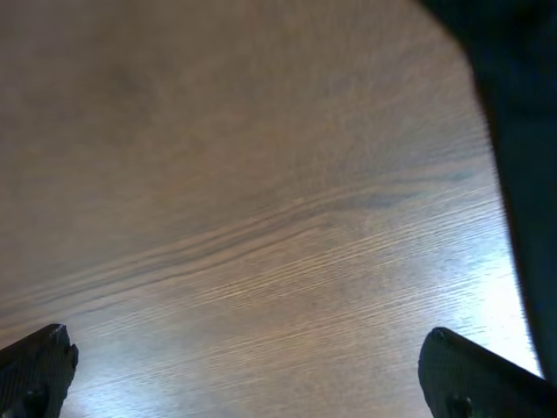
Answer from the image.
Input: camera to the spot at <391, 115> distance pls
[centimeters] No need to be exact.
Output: 26 centimeters
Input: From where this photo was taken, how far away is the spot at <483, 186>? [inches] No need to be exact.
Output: 10 inches
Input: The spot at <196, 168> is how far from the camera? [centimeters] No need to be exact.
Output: 28 centimeters
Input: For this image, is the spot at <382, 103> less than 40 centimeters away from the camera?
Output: yes
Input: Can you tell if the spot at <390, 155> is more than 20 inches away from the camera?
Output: no
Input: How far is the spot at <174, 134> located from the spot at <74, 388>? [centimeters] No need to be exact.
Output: 25 centimeters
